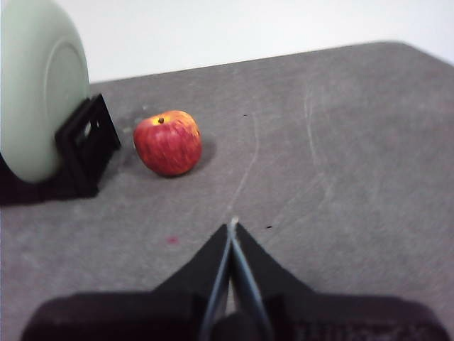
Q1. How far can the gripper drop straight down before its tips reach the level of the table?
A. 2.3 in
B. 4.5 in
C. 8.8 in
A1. B

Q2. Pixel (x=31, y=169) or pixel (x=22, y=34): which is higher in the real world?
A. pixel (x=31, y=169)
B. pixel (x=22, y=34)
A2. B

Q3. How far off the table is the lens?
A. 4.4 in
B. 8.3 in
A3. B

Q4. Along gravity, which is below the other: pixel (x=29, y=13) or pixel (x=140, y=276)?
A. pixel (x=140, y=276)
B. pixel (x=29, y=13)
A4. A

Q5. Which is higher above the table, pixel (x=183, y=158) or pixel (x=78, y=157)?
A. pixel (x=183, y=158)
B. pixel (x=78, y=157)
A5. B

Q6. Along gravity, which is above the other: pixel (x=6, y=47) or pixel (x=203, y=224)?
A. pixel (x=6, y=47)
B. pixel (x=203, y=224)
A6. A

